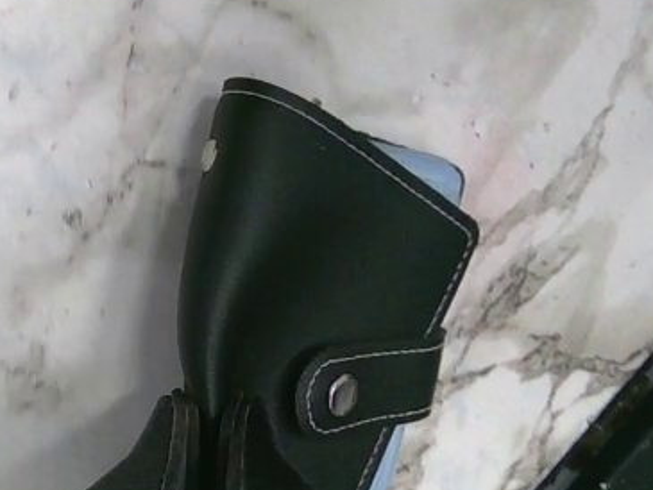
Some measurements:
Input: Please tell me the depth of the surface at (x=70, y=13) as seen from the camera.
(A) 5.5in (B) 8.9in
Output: A
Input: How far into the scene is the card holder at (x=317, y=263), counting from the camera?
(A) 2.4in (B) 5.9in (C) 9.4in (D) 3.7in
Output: B
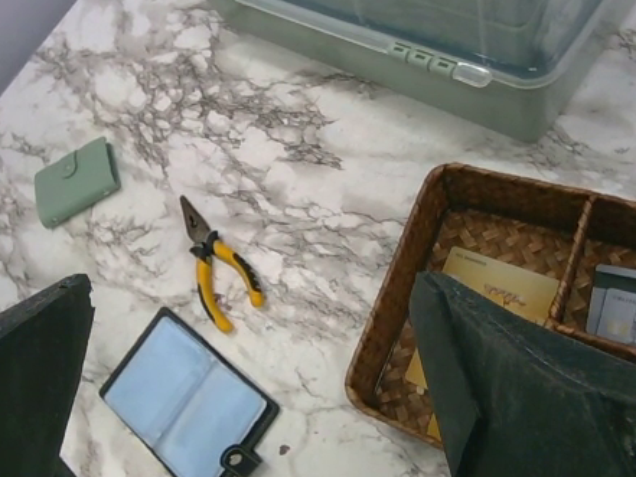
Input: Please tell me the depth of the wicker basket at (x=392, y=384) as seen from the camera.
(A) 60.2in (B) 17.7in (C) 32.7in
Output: B
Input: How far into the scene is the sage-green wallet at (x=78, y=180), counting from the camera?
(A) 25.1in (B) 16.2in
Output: A
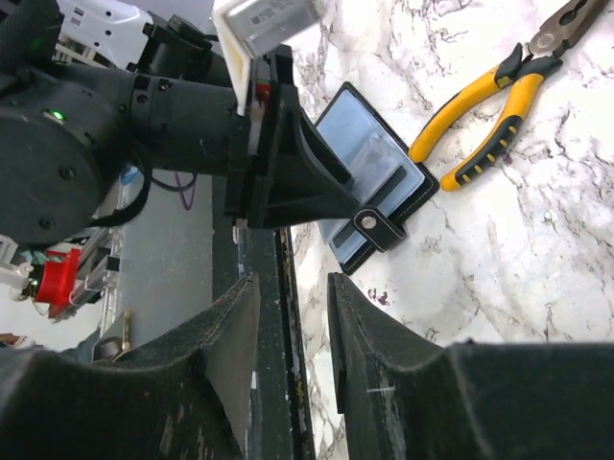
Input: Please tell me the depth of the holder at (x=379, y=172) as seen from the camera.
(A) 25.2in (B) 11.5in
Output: B
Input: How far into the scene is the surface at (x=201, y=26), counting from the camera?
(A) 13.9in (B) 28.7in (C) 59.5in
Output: B
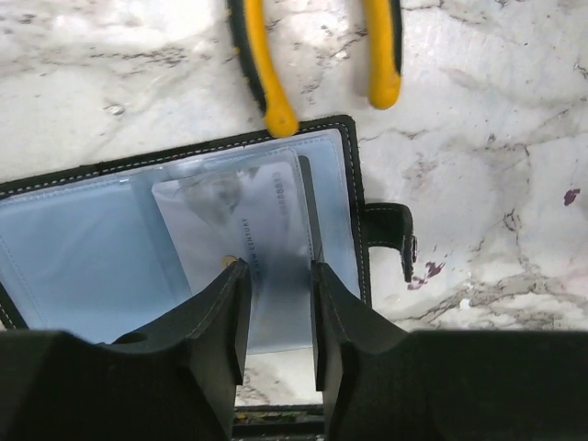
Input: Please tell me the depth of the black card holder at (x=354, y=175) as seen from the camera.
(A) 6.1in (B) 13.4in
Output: A
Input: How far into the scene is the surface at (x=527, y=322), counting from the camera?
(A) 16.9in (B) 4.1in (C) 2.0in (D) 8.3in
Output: D
